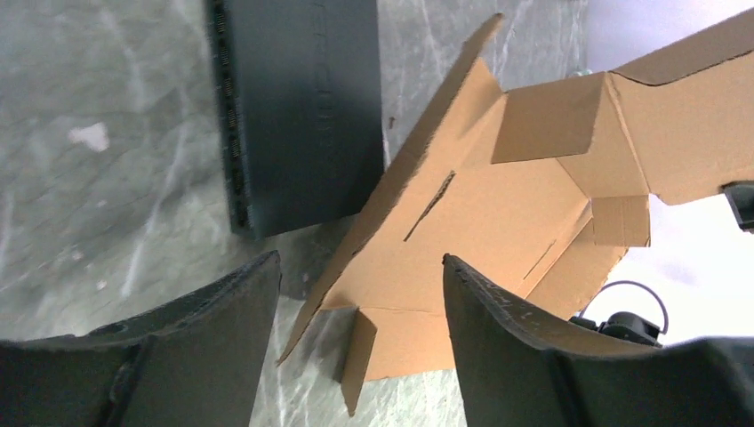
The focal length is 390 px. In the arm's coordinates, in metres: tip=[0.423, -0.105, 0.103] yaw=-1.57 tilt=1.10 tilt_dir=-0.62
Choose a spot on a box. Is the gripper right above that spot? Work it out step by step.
Box: pixel (545, 218)
Spot straight below the gripper: (265, 243)
Error right in the image ~ 0.308 m
Error up in the image ~ -0.001 m
Image right, in the arm's axes = (cos(yaw), sin(yaw)) = (cos(-1.57), sin(-1.57)) = (0.001, -1.000)
Image up, in the arm's axes = (-sin(yaw), cos(yaw)) = (1.000, 0.001)
Move = error right * image right + error up * image up = 0.308 * (0.001, -1.000) + (-0.001) * (1.000, 0.001) = (-0.001, -0.308) m
New position = tip + move = (0.423, -0.105) + (-0.001, -0.308) = (0.422, -0.413) m
Length of the move = sqrt((-0.001)**2 + (-0.308)**2) = 0.308 m
Lined up (within 0.02 m)? 0.308 >= 0.02, so no
